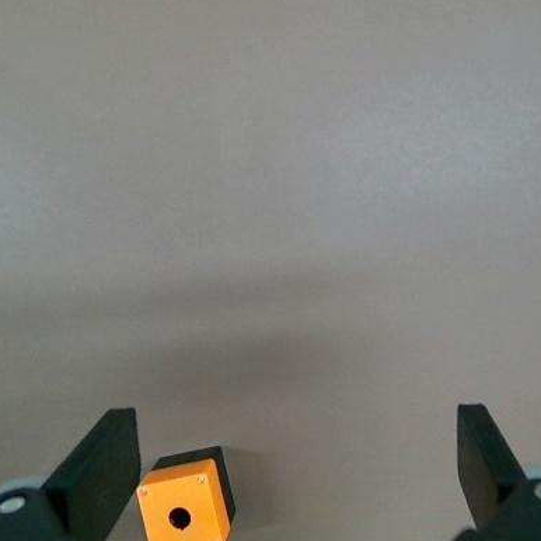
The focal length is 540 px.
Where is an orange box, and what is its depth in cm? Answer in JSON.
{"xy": [185, 502], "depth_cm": 52.2}
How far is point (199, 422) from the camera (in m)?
0.582
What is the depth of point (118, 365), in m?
0.584
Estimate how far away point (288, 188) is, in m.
0.573
